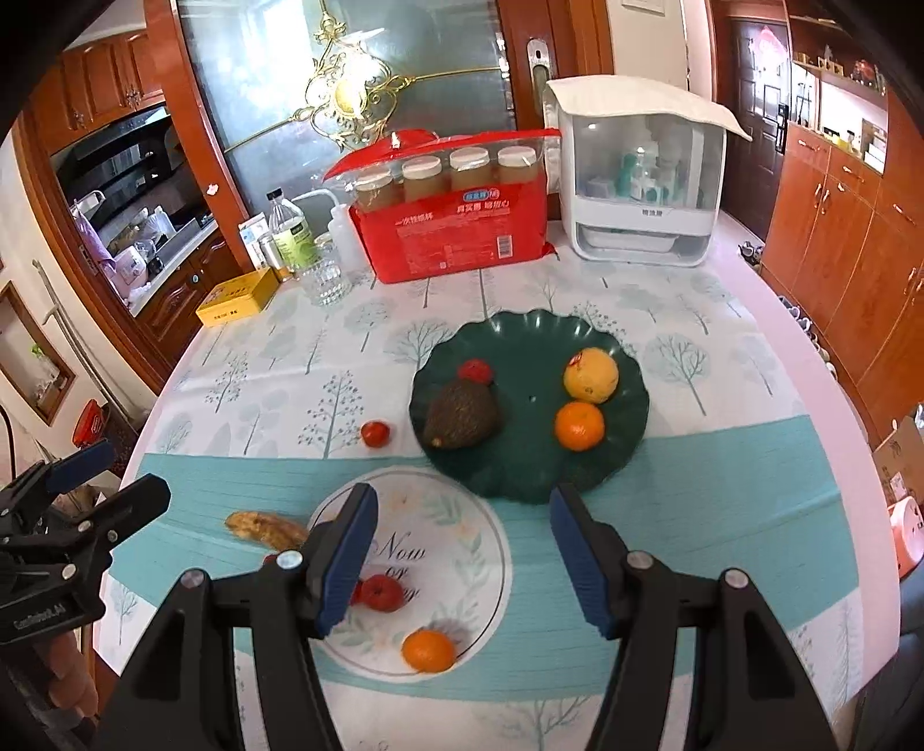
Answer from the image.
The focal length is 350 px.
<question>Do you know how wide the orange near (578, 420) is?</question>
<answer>Probably around 1.8 inches.</answer>
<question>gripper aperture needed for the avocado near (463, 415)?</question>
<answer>2.5 inches or so.</answer>
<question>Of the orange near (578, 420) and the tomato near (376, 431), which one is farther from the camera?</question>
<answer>It's the tomato.</answer>
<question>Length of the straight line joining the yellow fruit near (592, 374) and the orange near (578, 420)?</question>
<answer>Roughly 2.0 inches in a straight line.</answer>
